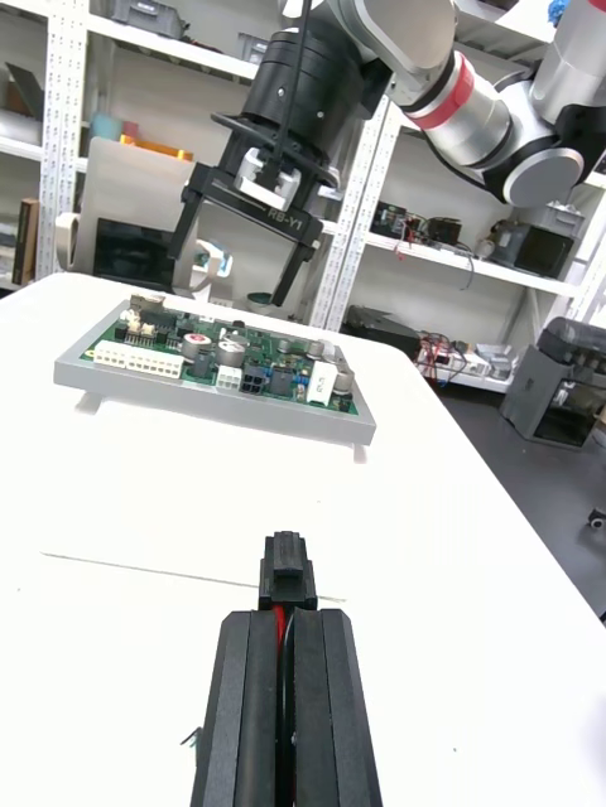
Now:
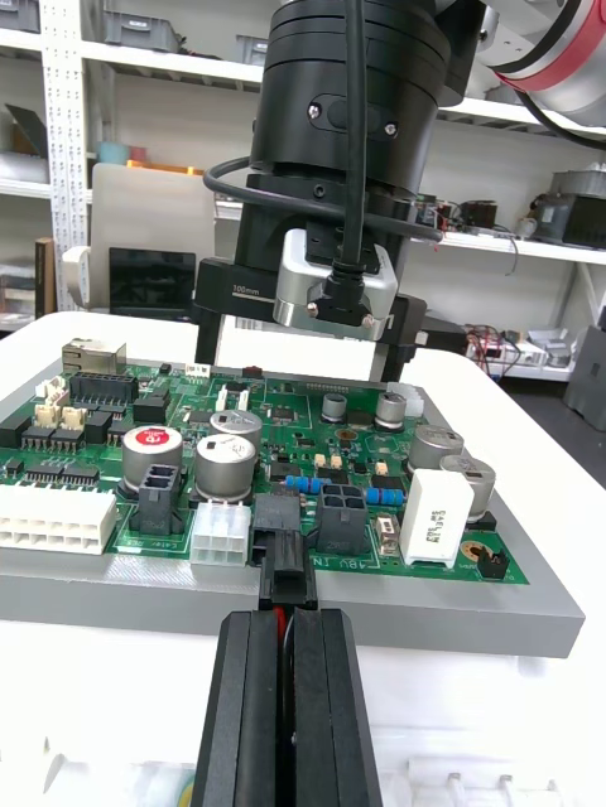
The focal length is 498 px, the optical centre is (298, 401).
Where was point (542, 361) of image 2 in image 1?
[485, 372]
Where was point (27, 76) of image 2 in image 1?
[29, 37]
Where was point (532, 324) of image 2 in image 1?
[481, 338]
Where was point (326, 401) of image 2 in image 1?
[280, 342]
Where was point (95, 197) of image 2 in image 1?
[90, 168]
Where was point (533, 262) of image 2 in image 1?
[487, 281]
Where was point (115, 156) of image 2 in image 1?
[109, 129]
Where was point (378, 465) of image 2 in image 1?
[302, 371]
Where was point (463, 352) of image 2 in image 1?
[415, 355]
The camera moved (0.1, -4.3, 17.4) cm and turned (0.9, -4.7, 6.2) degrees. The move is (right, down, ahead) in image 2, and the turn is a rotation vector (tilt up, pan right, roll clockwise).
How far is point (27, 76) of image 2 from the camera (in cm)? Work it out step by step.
Same point in image 1: (29, 37)
Lens distortion: too large to triangulate
Estimated depth ≈ 225.1 cm
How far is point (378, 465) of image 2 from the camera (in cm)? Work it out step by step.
Same point in image 1: (302, 371)
Lens distortion: small
Without the rotation = (302, 371) rotated by (-0.9, 4.7, -6.2) degrees = (340, 376)
Parallax in y = 376 - 465 = -89 px
Pixels from centre = 376 - 401 = -25 px
Depth = (focal length × move down - pixels from centre × move ahead) / parallax = (498 × (-4.3) - (-25) × 17.4) / (-89) = (-2141.4 - (-435)) / (-89) = -1706.4 / (-89) = 19.2 cm
